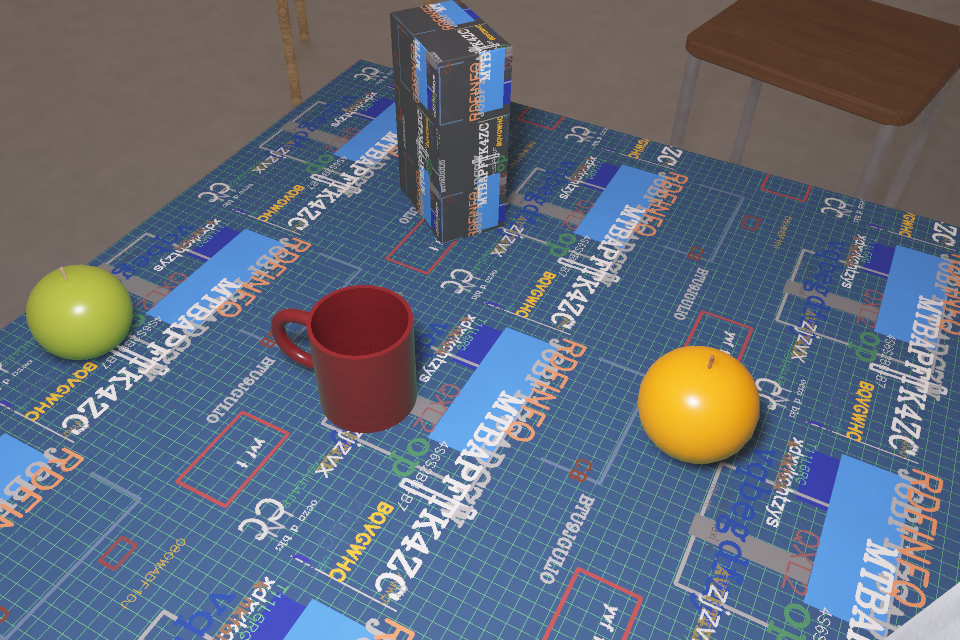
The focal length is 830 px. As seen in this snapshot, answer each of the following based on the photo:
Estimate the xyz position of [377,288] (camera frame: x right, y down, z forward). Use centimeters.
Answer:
(-7.0, -2.2, 57.3)

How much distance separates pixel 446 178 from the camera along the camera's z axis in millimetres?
679

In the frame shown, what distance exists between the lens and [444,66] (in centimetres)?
60.9

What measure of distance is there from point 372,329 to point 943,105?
2.288 meters

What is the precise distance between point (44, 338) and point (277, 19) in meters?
2.297

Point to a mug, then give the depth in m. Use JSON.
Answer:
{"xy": [357, 331], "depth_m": 0.601}

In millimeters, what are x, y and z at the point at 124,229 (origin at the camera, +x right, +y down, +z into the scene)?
(-800, -204, 1877)

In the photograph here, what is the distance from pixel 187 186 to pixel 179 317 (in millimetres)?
1455

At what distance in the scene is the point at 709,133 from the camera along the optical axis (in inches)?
86.84

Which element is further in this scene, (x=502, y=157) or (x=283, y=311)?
(x=502, y=157)

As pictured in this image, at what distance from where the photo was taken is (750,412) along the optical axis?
20.68 inches

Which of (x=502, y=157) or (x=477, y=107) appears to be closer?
(x=477, y=107)

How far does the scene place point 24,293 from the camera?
1723 mm

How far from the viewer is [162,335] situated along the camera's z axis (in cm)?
64.2

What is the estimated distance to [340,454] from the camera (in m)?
0.565

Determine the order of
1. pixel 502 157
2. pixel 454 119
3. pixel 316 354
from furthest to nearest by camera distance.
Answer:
pixel 502 157 > pixel 454 119 > pixel 316 354

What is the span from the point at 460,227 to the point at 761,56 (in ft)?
3.479

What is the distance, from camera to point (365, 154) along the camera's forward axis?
0.823 meters
